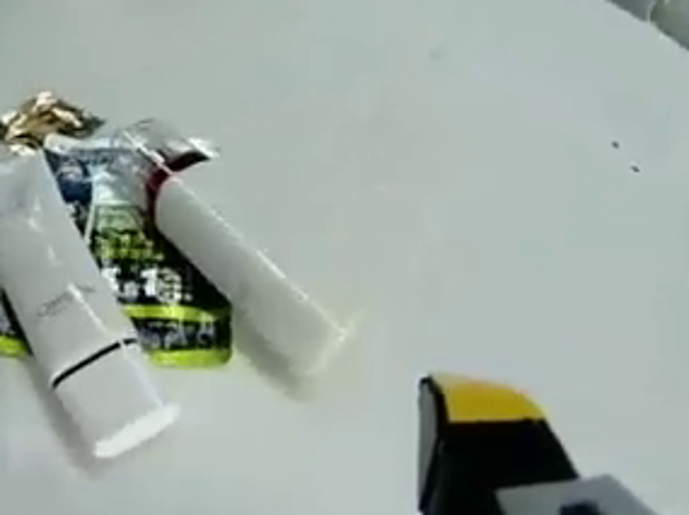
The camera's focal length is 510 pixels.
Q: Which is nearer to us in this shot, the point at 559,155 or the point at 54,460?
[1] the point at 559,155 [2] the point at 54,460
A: 2
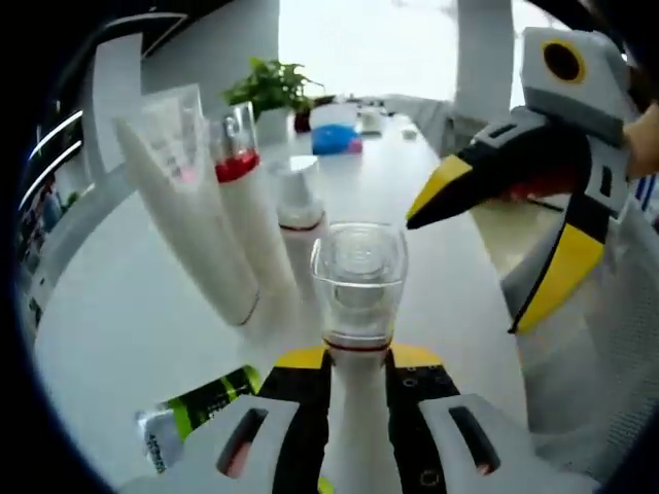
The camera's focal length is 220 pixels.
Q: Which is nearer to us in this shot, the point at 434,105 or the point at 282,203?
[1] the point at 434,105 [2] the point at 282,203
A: 2
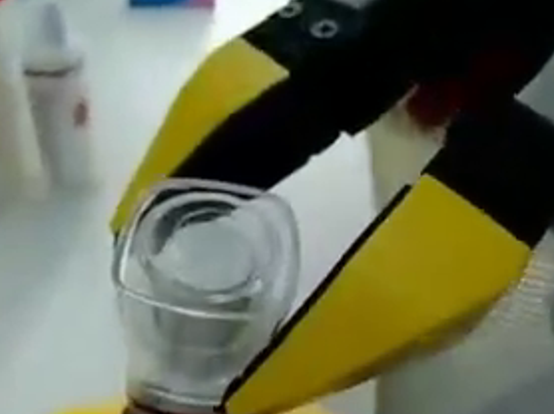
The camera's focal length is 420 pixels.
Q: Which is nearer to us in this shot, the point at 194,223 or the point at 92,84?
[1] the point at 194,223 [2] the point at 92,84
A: 1
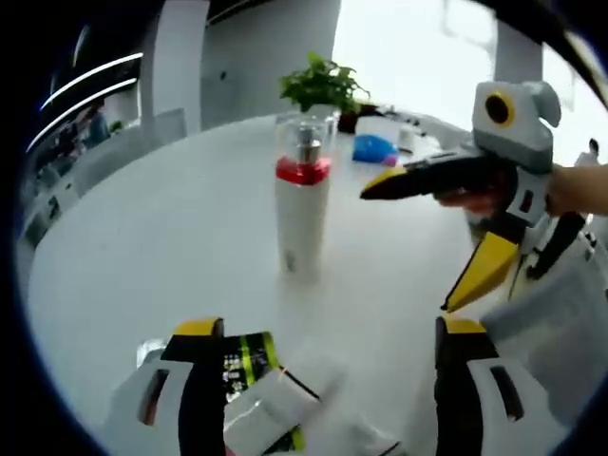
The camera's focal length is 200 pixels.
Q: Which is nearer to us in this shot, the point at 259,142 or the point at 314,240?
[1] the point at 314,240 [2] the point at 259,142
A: 1
